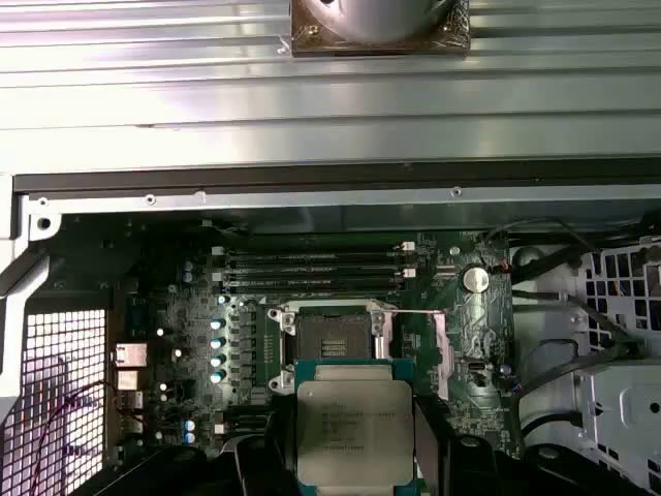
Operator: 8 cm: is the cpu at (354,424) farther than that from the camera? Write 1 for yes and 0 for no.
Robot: 1
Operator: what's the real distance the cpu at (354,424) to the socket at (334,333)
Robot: About 17.1 cm.
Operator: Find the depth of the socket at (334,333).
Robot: Its depth is about 32.2 cm.
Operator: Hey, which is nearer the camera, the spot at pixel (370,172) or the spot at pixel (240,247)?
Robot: The spot at pixel (370,172) is closest.
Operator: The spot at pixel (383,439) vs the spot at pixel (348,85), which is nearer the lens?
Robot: Pretty sure it's the spot at pixel (383,439).
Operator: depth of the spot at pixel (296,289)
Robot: The depth is 32.7 cm.
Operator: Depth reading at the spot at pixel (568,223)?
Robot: Somewhere near 31.2 cm.
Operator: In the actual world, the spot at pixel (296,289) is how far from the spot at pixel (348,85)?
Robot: Looks like 18.8 cm.
